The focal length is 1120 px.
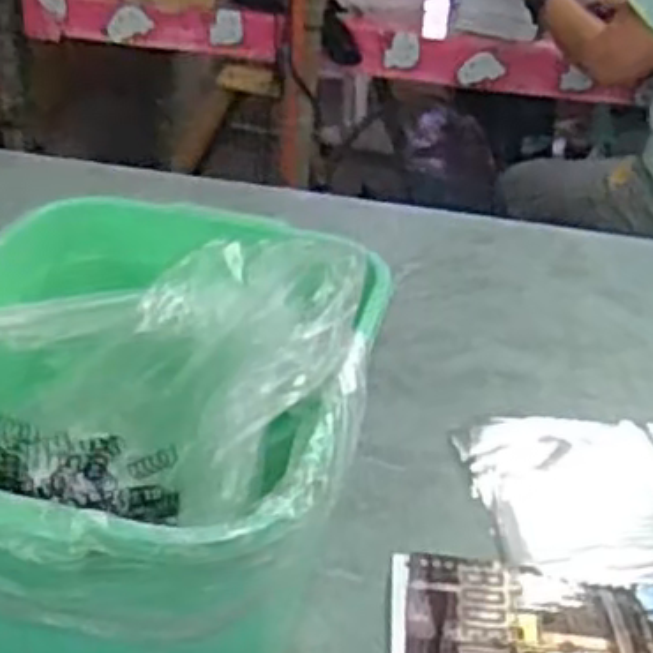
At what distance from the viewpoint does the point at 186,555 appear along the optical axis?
45.2cm

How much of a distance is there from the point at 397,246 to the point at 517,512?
1.644 feet

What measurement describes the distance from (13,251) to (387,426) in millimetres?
343

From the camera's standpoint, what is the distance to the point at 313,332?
0.582 meters

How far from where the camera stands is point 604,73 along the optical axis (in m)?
1.902

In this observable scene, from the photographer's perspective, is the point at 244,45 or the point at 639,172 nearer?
the point at 639,172

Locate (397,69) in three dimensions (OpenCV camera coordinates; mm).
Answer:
(137, -487, 2145)

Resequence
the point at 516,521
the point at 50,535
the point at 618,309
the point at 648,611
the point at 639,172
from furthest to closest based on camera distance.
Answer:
the point at 639,172, the point at 618,309, the point at 516,521, the point at 648,611, the point at 50,535

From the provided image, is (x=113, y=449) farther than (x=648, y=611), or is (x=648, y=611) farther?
(x=113, y=449)

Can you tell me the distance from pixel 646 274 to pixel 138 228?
644 mm

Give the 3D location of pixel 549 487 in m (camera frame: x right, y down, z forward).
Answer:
(0.166, 0.121, 0.827)

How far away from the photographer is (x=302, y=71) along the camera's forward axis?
2.138m

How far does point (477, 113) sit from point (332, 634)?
2.168 metres

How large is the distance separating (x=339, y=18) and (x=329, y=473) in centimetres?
179.9

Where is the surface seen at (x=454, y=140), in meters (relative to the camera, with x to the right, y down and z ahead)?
(0.313, -0.453, 2.744)

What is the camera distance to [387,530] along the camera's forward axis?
756 mm

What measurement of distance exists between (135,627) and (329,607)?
0.730 feet

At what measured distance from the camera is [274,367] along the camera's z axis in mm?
571

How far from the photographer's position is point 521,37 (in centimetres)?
214.2

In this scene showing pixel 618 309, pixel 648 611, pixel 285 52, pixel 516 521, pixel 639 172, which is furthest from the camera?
pixel 285 52

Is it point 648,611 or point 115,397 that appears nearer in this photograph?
point 648,611

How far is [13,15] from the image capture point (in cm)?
234.6

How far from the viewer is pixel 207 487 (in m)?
0.559
